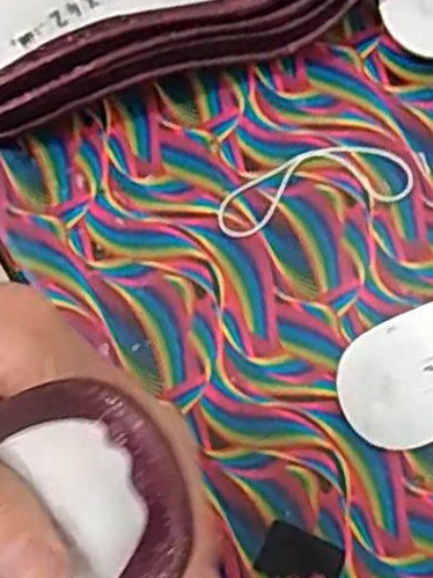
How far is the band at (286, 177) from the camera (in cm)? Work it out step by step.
Endpoints: (215, 213), (412, 168)
Actual span ≈ 9.3 cm
Span in the image = sqrt((412 - 215)^2 + (213 - 168)^2) = 202 px
Focal length ≈ 810 px
Distance = focal length * actual span / span in the image = 810 * 9.3 / 202 = 37.3 cm
